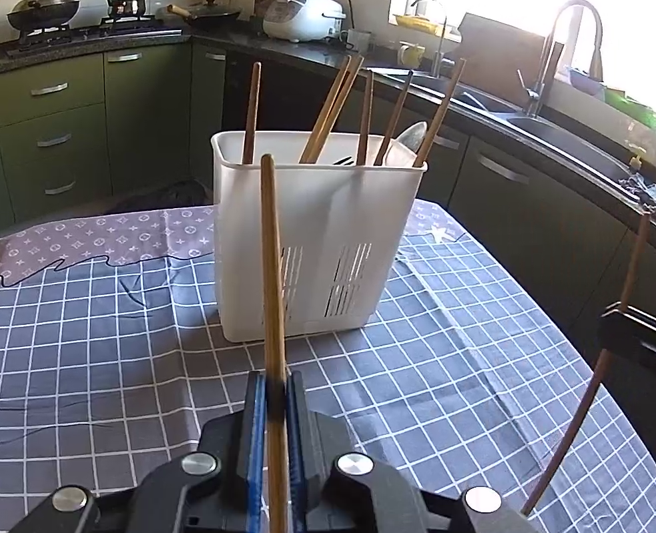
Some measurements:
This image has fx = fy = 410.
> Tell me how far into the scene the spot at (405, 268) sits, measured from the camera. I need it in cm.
~45.2 centimeters
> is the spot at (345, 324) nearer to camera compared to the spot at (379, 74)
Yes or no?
yes
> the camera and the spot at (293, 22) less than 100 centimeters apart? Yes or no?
no
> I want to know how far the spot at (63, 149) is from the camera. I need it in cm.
~136.2 centimeters
